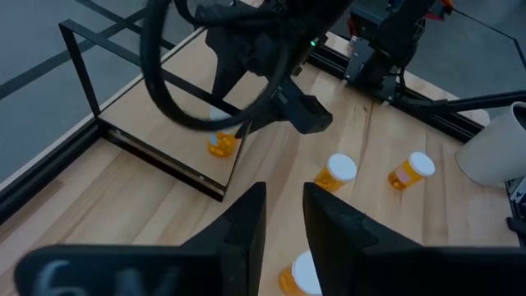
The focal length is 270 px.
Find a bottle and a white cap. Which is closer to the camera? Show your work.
Bottle: at (415, 168), depth ≈ 44.0 cm
White cap: at (340, 164), depth ≈ 39.5 cm
Comparison: 39.5 < 44.0
Closer to the camera: white cap
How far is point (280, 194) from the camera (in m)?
0.414
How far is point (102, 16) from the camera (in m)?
1.784
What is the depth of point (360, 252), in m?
0.060
